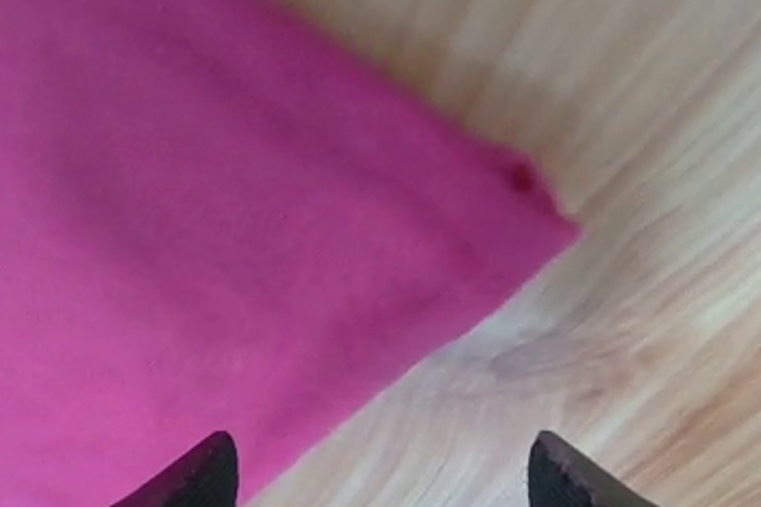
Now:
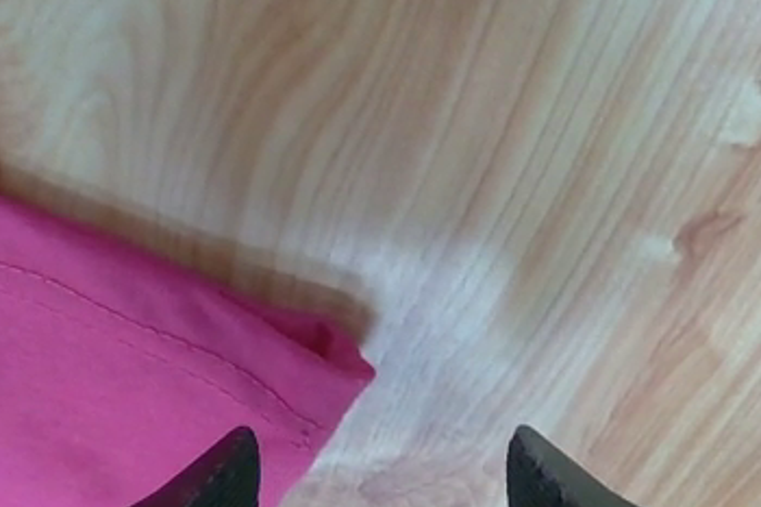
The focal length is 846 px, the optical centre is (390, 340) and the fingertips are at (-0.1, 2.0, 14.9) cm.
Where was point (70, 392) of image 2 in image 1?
[195, 211]
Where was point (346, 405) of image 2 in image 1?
[523, 267]
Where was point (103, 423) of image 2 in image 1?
[225, 253]
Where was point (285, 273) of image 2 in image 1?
[499, 91]
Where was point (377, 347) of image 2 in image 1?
[573, 201]
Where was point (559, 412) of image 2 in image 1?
[745, 304]
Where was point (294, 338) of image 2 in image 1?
[490, 177]
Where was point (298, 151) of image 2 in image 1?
out of view
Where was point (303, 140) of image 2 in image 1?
out of view
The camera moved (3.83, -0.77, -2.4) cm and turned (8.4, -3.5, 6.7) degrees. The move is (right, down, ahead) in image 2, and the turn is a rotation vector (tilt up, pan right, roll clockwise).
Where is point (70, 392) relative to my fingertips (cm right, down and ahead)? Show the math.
In image 1: (195, 211)
Lens distortion: small
Corrected for the turn = (195, 211) rotated by (-8.4, 3.5, -6.7) degrees = (244, 357)
Shift in x = 244 - 70 = 174 px
Pixels from centre = 244 - 390 = -146 px
Depth = (focal length * move right - pixels from centre * move ahead) / shift = (846 * 3.83 - (-146) * (-2.4)) / 174 = (3240.18 - 350.4) / 174 = 2889.78 / 174 = 16.6 cm
Right of the camera = (x - centre x) * depth / focal length = (70 - 390) * 16.6 / 846 = -6.3 cm
Down from the camera = (y - centre y) * depth / focal length = (392 - 340) * 16.6 / 846 = 1.0 cm
Offset = (right, down, depth) - fingertips = (-6.3, 1.0, 16.6) - (-0.1, 2.0, 14.9) = (-6.2, -1.0, 1.7) cm
Between the fingers? no
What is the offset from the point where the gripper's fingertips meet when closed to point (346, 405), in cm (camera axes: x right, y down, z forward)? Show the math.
In image 1: (523, 267)
Lens distortion: small
Corrected for the turn = (523, 267) rotated by (-8.4, 3.5, -6.7) degrees = (574, 373)
Shift in x = 574 - 346 = 228 px
Pixels from centre = 574 - 390 = 184 px
Depth = (focal length * move right - pixels from centre * move ahead) / shift = (846 * 3.83 - 184 * (-2.4)) / 228 = (3240.18 - (-441.6)) / 228 = 3681.78 / 228 = 16.1 cm
Right of the camera = (x - centre x) * depth / focal length = (346 - 390) * 16.1 / 846 = -0.8 cm
Down from the camera = (y - centre y) * depth / focal length = (405 - 340) * 16.1 / 846 = 1.2 cm
Offset = (right, down, depth) - fingertips = (-0.8, 1.2, 16.1) - (-0.1, 2.0, 14.9) = (-0.7, -0.8, 1.2) cm
Between the fingers? maybe
